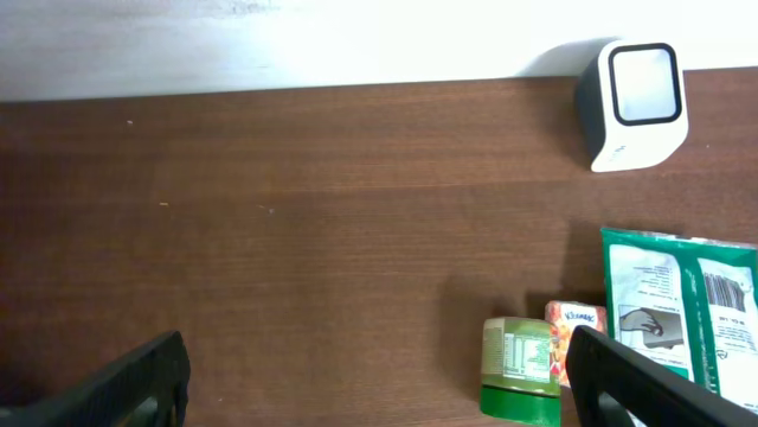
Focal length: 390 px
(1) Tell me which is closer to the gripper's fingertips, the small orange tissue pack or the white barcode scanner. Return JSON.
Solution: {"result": "small orange tissue pack"}
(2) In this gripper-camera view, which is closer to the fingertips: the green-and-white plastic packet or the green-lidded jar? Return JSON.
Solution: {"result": "green-lidded jar"}
